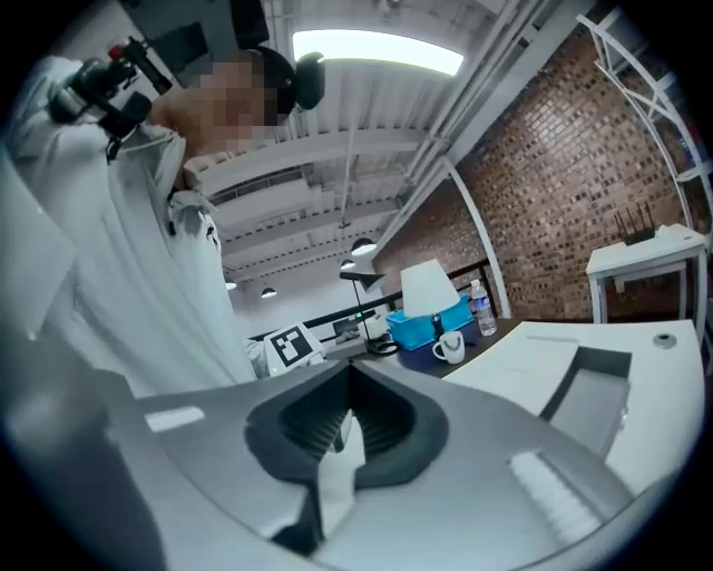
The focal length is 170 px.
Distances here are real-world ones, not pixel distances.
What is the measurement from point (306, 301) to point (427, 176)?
3.759 meters

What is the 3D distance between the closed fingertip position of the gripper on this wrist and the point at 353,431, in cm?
39.0

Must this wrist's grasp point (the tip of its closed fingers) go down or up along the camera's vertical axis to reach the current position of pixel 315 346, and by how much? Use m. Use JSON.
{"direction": "down", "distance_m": 0.060}

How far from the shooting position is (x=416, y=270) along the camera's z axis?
60.7cm

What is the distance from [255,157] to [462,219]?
3082 millimetres

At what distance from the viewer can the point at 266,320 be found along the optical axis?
3942mm

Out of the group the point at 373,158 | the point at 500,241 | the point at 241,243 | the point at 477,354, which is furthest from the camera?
the point at 241,243

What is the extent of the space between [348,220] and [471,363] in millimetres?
3375

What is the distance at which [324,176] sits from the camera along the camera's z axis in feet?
7.904

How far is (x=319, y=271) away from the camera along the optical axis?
4.246 metres

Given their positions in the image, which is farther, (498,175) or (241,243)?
(241,243)

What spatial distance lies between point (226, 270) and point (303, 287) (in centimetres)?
217.2

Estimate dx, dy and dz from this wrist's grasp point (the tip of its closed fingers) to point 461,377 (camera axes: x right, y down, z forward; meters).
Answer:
(0.303, 0.219, 0.289)

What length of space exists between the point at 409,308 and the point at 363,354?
1.496ft

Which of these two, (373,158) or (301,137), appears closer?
(301,137)

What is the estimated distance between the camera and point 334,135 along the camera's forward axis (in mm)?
1678

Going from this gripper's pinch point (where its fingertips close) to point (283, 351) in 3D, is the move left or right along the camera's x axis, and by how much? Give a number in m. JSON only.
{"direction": "left", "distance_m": 0.119}

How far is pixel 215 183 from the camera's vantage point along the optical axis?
146.9cm

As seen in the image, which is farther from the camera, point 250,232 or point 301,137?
point 250,232

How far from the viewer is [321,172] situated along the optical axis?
2291 mm

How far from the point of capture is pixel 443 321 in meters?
0.781

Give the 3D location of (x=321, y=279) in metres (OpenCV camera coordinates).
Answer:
(-0.916, -0.066, 4.225)

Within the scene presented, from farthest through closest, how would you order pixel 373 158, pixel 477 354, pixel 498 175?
pixel 373 158 → pixel 498 175 → pixel 477 354

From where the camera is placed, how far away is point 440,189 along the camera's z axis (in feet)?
8.640

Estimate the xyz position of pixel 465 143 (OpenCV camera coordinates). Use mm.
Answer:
(1506, -1939, 1710)

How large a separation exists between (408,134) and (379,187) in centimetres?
128.2

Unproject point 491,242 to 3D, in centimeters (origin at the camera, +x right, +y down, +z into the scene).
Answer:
(188.7, -55.3, 196.3)
